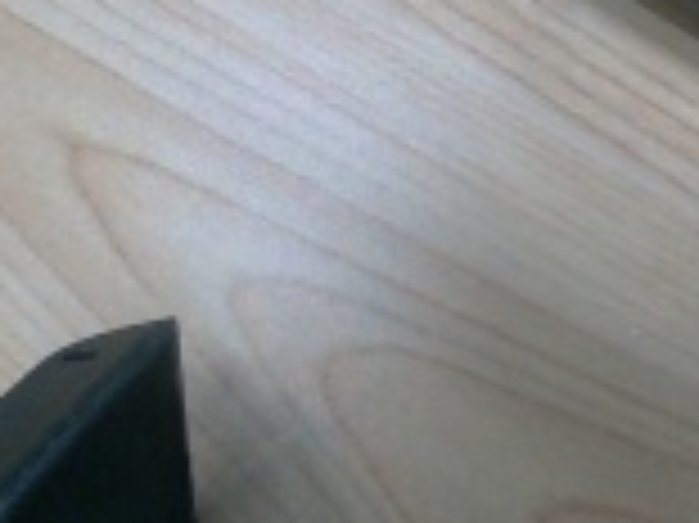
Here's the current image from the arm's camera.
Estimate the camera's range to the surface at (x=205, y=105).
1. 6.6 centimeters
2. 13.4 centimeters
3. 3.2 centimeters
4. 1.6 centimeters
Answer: 2. 13.4 centimeters
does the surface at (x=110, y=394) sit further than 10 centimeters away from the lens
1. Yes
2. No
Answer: 2. No
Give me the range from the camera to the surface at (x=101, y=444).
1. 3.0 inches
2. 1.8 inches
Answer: 1. 3.0 inches
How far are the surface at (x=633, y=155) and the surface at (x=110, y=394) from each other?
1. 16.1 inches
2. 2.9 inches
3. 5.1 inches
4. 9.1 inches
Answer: 2. 2.9 inches
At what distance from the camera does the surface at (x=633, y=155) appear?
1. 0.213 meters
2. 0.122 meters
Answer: 2. 0.122 meters
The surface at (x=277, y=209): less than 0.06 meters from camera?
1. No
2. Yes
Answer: 1. No
